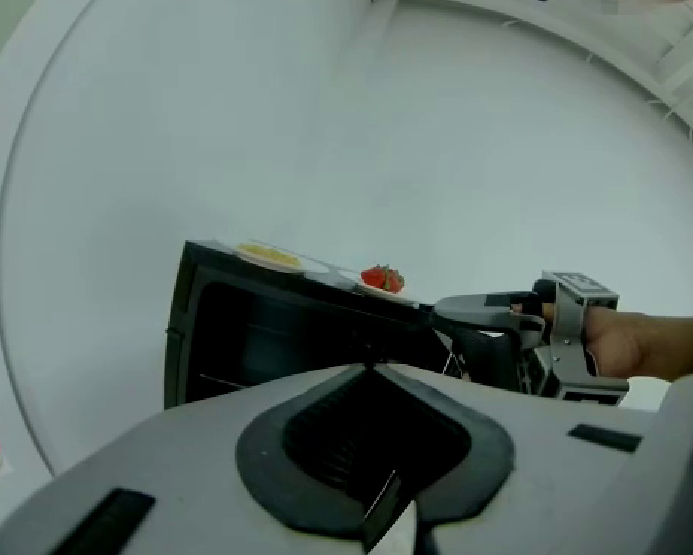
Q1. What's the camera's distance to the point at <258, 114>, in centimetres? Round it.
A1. I'd estimate 63 cm.

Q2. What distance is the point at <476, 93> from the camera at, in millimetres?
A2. Looks like 782 mm.

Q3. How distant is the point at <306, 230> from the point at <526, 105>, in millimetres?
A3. Best guess: 1271 mm.

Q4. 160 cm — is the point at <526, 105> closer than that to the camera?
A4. yes

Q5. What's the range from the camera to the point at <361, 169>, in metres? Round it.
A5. Approximately 0.91 m.

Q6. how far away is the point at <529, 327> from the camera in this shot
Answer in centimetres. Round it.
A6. The depth is 17 cm.

